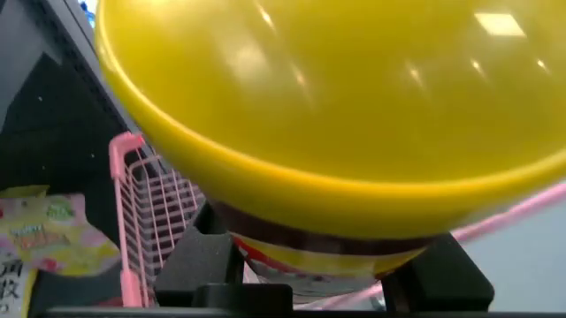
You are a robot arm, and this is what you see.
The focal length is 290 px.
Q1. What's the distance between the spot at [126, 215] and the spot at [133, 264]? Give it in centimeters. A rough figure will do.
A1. Around 7 centimeters, point to point.

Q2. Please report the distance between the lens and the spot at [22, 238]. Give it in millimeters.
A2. Close to 455 millimeters.

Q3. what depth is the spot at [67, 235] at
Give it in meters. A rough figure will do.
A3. The camera is 0.46 meters from the spot at [67, 235].

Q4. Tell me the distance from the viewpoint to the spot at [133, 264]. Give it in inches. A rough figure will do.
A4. Somewhere near 16 inches.

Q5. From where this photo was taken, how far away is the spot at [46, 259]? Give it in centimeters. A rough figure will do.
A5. That's 49 centimeters.

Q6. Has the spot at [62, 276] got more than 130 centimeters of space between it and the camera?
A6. No.

